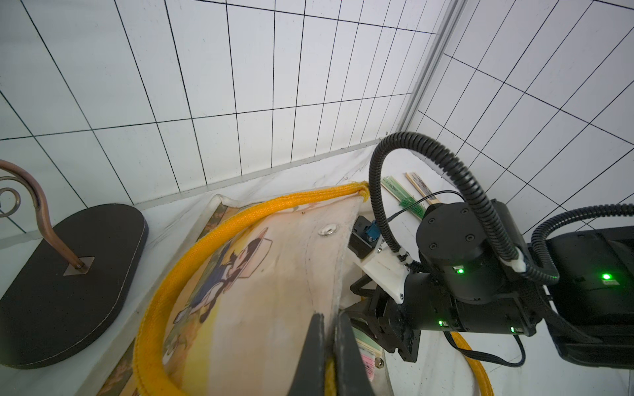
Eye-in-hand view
Of the two, the point at (562, 117) and the point at (132, 167), the farther is the point at (562, 117).
From the lens, the point at (564, 61) is about 49 cm away.
In this photo, of the point at (316, 124) and the point at (222, 175), the one closer to the camera is the point at (222, 175).
The point at (222, 175) and the point at (181, 172) are 8 cm apart.
From the viewpoint of this photo, the point at (573, 24) is 47 cm away.
Seen from the camera, the point at (181, 172) lies at a depth of 43 cm.
The segment joining the point at (573, 24) and the point at (316, 124) has a length of 58 cm.
